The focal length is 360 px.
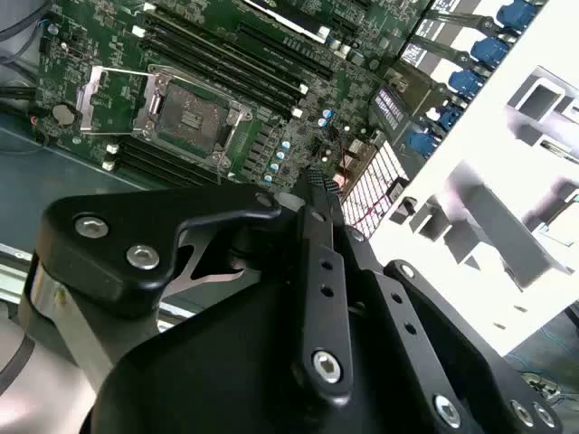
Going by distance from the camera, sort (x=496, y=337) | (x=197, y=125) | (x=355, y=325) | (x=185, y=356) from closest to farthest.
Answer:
(x=185, y=356) → (x=355, y=325) → (x=197, y=125) → (x=496, y=337)

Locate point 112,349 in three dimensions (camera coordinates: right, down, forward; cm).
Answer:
(-3.2, 2.4, 6.4)

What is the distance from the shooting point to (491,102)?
0.599 feet

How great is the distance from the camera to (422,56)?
312 millimetres

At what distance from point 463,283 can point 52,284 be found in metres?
0.494

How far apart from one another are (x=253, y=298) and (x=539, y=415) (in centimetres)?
6.7

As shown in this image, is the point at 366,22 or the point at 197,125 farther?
the point at 197,125

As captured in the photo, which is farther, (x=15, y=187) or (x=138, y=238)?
(x=15, y=187)

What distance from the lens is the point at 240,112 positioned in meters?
0.338

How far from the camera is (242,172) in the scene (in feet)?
1.209

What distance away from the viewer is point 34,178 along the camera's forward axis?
1.045 feet

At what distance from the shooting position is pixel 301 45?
0.307 metres

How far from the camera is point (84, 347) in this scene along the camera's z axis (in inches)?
2.69

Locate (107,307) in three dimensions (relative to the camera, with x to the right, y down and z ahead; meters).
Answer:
(-0.035, 0.018, 0.069)

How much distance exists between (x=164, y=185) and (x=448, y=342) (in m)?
0.343

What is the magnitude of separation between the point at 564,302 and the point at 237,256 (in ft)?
1.810

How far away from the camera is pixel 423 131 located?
23.0 cm

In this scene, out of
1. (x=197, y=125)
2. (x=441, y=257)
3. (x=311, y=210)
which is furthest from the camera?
(x=441, y=257)

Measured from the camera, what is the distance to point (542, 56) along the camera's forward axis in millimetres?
171

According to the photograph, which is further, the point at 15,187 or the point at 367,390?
the point at 15,187

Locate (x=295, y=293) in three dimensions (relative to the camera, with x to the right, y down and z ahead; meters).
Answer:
(0.002, 0.017, 0.080)

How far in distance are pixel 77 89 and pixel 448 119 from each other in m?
0.324
